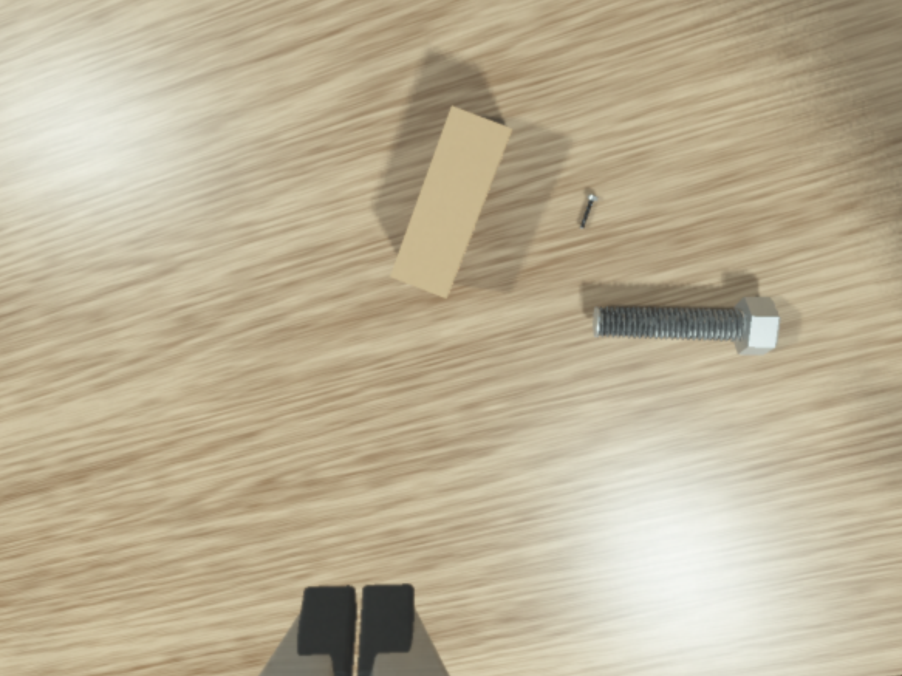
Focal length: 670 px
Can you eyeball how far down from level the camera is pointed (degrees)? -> 76
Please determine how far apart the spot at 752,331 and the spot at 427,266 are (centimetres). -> 15
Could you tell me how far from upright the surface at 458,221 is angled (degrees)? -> 90
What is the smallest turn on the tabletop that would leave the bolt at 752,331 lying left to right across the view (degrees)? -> 1
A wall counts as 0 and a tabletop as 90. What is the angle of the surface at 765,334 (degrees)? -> 90
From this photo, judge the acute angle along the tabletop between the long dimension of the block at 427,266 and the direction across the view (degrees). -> 69
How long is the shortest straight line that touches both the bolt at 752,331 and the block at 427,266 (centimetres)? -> 7
